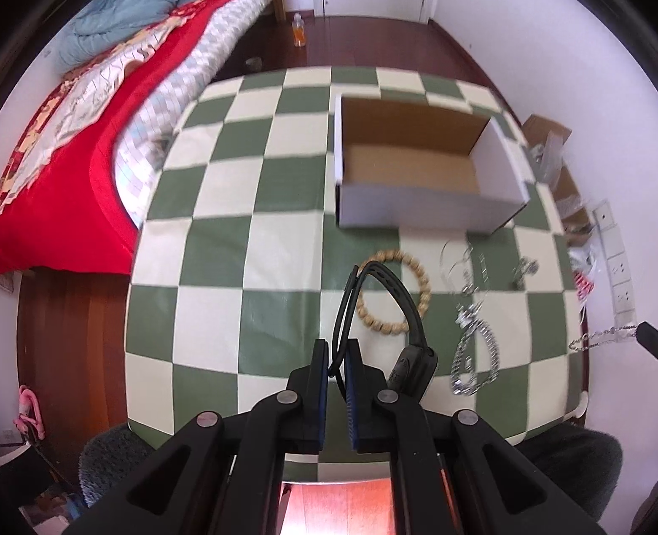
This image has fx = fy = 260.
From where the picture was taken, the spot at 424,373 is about 104 mm away.
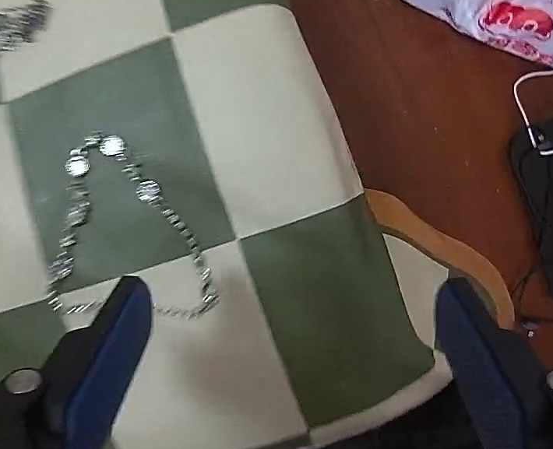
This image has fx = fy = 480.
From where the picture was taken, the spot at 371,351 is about 175 mm away.
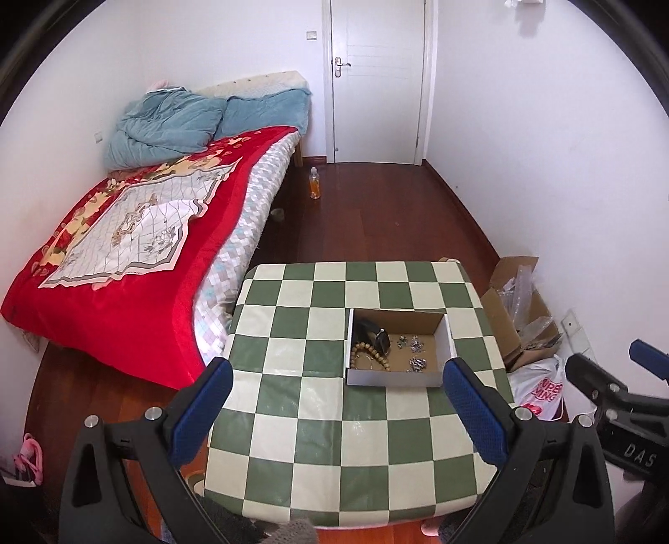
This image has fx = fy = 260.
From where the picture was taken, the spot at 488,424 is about 67 mm away.
